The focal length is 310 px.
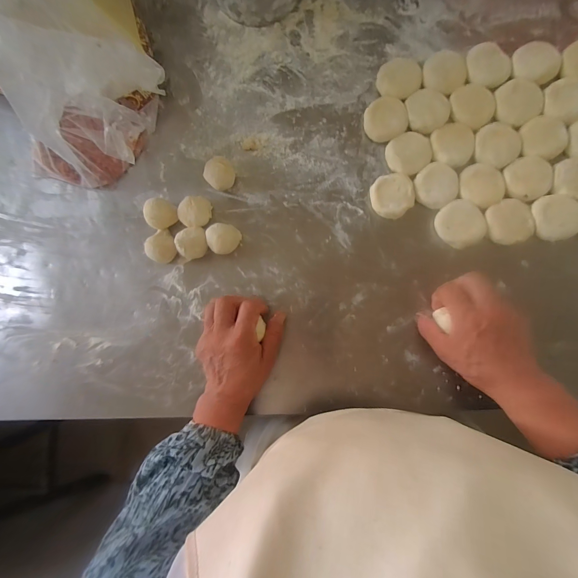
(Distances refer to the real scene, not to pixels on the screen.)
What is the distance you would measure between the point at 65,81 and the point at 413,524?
0.494 m

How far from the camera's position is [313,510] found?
0.664ft

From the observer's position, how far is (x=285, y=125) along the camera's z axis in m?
0.443

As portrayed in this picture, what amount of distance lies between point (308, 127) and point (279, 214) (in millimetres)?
133

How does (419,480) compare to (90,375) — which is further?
(90,375)

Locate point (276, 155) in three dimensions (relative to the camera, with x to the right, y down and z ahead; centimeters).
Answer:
(-1.8, -19.2, 44.1)

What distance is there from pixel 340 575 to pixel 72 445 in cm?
130.8

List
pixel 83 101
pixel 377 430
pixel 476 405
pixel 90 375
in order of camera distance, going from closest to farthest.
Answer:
pixel 377 430
pixel 83 101
pixel 476 405
pixel 90 375

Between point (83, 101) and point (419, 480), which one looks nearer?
point (419, 480)

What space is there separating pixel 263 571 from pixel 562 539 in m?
0.162

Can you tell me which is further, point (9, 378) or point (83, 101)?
point (9, 378)

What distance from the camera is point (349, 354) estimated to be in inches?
16.24

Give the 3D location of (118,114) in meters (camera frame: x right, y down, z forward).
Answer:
(-0.209, -0.214, 0.377)

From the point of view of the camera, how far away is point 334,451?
0.246 metres

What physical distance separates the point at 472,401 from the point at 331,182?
1.134 feet

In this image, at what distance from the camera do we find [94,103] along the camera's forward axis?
34.2 centimetres

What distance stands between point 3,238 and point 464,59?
717mm

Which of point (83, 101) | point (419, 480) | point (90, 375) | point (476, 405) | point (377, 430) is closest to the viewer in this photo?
point (419, 480)

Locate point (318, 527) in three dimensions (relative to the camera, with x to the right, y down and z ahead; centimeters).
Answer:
(1.9, 14.9, 19.2)

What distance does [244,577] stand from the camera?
0.173m

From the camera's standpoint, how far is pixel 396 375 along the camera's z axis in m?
0.404

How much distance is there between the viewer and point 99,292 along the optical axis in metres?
0.455

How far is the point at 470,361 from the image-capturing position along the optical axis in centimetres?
33.4
